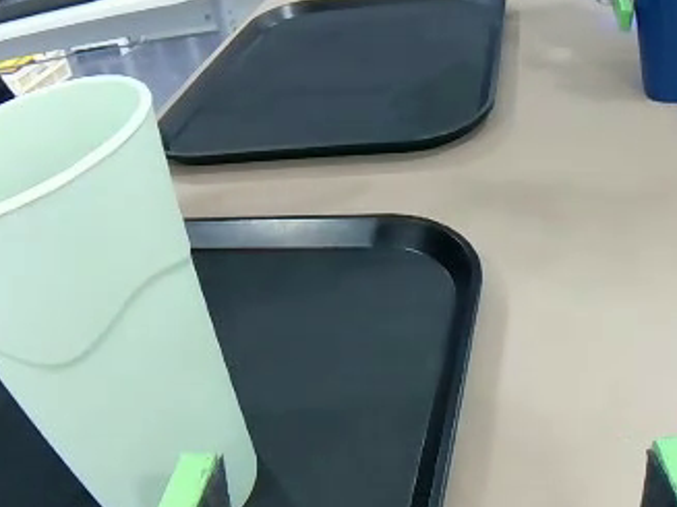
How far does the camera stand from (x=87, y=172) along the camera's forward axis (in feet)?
0.592

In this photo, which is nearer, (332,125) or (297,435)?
(297,435)

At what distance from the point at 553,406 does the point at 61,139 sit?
0.215 m

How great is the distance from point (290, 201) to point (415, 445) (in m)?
0.217

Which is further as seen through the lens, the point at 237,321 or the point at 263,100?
the point at 263,100

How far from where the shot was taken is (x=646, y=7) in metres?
0.453

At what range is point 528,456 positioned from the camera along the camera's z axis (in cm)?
27.8

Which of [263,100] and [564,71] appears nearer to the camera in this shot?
[564,71]

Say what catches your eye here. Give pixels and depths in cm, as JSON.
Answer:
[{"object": "tumbler", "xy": [83, 301], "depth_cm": 19.6}]

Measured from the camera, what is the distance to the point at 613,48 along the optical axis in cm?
57.9

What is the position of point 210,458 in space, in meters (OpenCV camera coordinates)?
(-0.025, 0.038, 0.136)

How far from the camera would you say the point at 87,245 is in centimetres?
18.9

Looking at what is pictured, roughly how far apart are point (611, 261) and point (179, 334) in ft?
0.764

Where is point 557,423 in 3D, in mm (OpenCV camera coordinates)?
(88, 69, 289)

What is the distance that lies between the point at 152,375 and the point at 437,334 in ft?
0.516

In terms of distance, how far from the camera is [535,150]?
1.529 feet

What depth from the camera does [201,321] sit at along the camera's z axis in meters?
0.242

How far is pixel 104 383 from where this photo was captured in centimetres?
21.4
